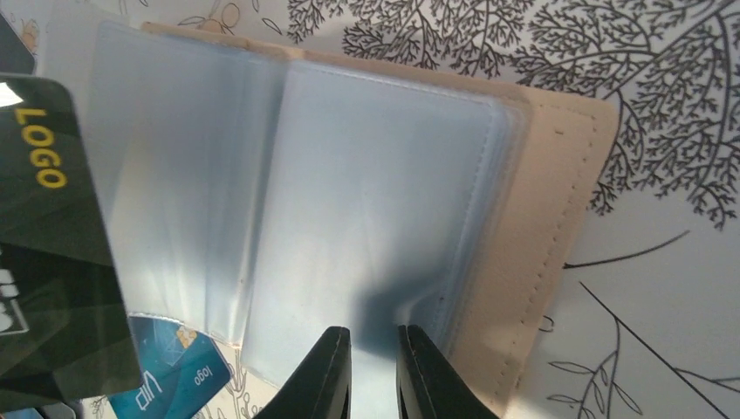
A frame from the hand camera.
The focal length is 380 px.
Prompt: Which would be closer to the fingertips, the blue card at pixel (186, 374) or the black card at pixel (68, 353)?
Response: the black card

Prompt: You're trying to reach the thin leaf at pixel (625, 397). Move left or right?
Response: right

